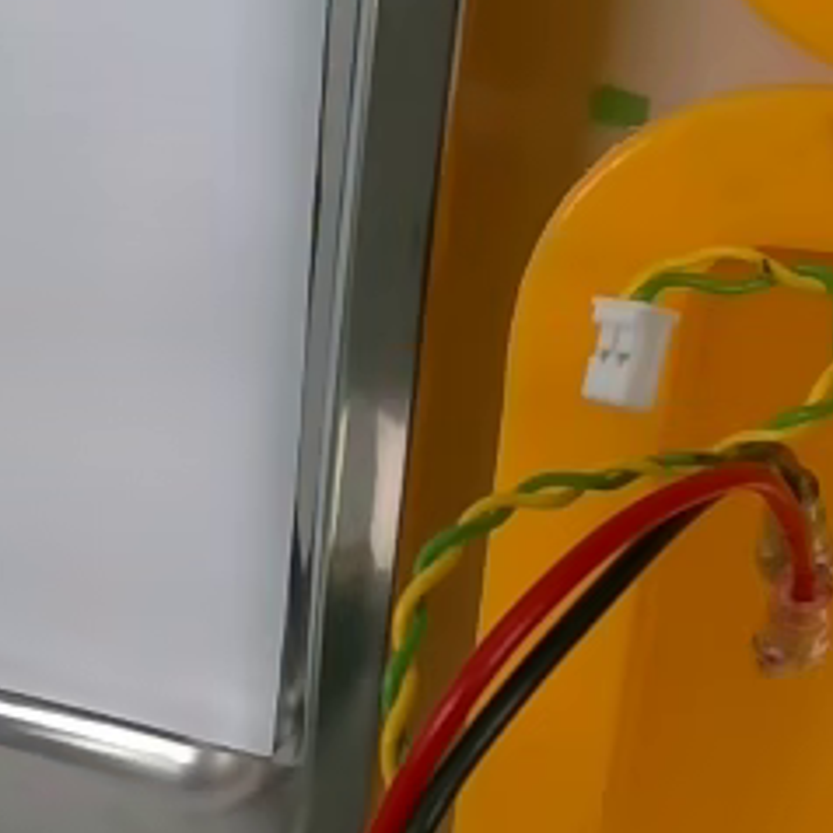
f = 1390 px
How long is it, the white plug at pixel [631, 351]?
1.1cm
